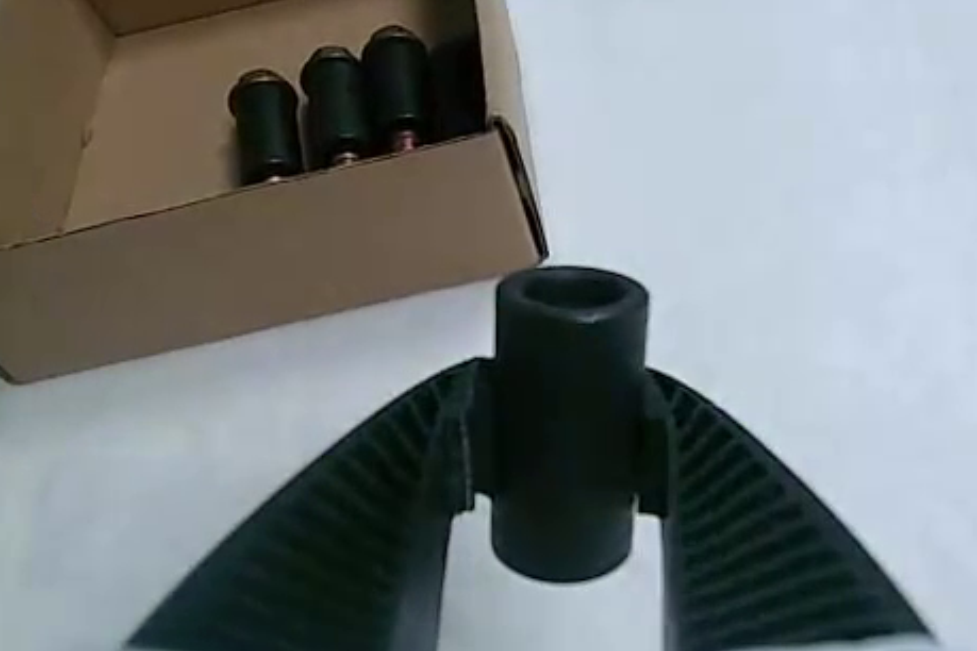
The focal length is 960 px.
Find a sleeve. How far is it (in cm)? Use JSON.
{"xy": [569, 443], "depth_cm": 12.5}
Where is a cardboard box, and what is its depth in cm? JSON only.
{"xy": [237, 275], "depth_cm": 23.3}
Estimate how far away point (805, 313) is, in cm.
22.8
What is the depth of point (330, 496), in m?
0.104
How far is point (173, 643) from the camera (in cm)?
8.0
